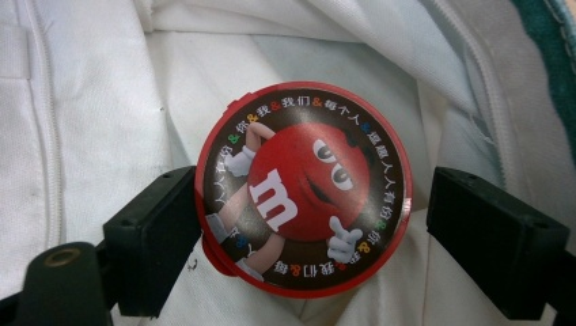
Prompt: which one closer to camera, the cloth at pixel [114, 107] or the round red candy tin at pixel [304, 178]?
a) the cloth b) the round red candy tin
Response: b

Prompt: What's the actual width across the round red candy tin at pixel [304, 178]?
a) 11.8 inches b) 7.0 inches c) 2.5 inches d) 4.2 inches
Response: c

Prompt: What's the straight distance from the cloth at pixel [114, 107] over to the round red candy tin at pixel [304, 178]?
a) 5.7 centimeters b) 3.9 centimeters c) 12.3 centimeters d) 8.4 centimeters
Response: c

